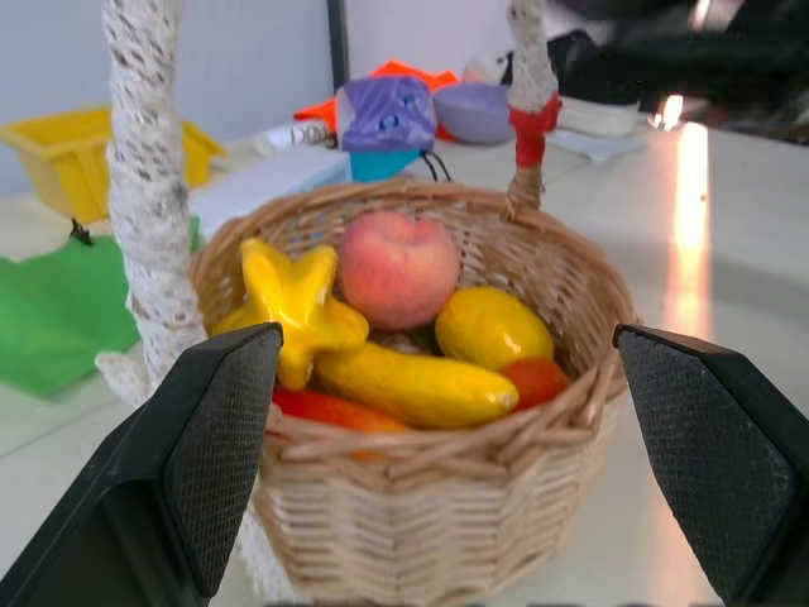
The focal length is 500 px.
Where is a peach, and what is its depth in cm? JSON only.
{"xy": [396, 269], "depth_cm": 25.7}
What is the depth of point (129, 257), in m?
0.133
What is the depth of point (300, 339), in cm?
20.1
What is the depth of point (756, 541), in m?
0.063
